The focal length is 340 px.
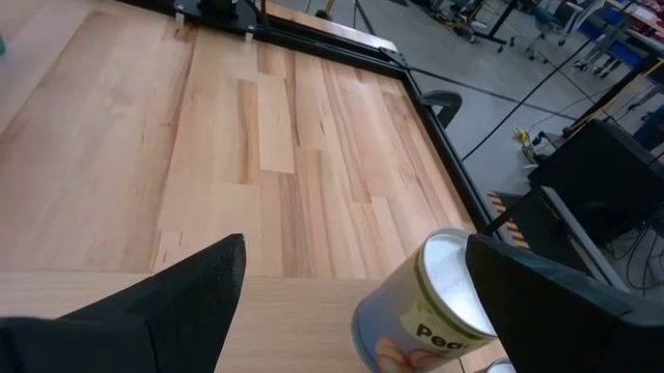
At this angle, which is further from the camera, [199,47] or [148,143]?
[199,47]

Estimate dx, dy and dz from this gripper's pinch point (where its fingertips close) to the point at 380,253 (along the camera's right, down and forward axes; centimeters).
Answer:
(4.4, 5.3, 25.8)

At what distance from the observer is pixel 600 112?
2.737 metres

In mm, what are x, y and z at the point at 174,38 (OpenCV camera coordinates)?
(-229, -221, 492)

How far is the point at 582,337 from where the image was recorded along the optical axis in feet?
0.211

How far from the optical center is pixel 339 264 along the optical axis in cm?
33.8

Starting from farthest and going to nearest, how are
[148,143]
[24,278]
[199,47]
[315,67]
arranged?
[315,67], [199,47], [148,143], [24,278]

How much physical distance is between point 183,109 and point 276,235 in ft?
0.659

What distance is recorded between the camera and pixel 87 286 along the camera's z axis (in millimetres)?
203

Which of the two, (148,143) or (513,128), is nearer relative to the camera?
(148,143)

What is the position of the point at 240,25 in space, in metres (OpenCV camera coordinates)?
(-0.148, -0.269, 0.550)

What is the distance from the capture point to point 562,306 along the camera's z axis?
69 millimetres

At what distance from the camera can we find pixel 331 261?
33.7 centimetres

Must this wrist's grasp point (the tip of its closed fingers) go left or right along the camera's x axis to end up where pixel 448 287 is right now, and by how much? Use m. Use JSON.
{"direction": "right", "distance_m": 0.053}

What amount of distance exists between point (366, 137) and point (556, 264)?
0.435m

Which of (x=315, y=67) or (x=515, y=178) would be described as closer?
(x=315, y=67)

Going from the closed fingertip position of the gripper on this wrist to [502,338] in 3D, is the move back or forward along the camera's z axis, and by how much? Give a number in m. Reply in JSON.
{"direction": "back", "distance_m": 0.020}

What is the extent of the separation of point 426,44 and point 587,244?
3819 mm

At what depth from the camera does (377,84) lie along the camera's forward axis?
63.7 cm

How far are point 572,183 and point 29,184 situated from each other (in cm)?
259.7

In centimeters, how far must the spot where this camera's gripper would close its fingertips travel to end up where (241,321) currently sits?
15.2

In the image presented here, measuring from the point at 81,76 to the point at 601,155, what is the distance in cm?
253.4

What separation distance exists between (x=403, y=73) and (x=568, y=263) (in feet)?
6.134

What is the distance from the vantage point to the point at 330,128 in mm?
486

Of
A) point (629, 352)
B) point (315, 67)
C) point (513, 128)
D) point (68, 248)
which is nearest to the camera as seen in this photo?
point (629, 352)

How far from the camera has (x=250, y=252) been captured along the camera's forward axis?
31.1 cm

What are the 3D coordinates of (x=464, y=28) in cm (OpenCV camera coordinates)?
(167.0, -199.5, 415.0)
